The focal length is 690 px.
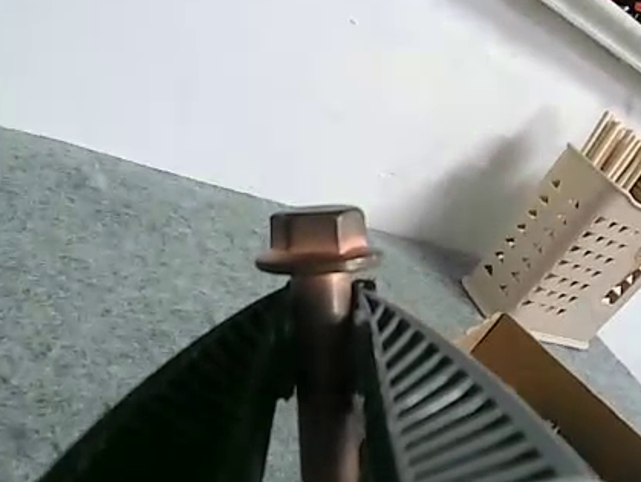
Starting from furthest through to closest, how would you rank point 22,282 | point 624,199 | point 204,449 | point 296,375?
point 624,199
point 22,282
point 296,375
point 204,449

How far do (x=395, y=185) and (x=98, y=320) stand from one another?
1.030 feet

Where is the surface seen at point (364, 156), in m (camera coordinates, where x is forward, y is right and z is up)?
(0.556, 0.036, 0.068)

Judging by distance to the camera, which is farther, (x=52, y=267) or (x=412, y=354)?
(x=52, y=267)

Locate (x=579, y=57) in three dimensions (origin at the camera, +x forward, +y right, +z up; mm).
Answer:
(575, 221, 157)

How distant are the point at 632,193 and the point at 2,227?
481mm

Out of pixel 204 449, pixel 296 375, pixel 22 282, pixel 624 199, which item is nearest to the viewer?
pixel 204 449

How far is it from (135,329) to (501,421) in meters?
0.29

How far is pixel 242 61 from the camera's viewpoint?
459 mm

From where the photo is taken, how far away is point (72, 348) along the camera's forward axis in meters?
0.32

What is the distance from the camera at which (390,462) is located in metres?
0.09

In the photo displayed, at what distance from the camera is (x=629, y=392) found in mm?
645

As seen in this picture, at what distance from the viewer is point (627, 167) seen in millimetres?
567

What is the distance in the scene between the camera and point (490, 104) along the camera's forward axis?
57.1cm

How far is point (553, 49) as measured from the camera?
1.829 ft

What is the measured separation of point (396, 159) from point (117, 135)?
22.8 cm

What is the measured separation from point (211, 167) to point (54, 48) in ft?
0.45

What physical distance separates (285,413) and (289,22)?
9.89 inches

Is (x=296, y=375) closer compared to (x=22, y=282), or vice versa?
(x=296, y=375)

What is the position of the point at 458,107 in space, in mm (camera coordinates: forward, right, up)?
(560, 114, 110)

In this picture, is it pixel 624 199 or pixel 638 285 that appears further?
pixel 638 285

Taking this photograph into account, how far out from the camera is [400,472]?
0.274 feet

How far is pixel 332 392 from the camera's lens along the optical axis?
0.375 ft
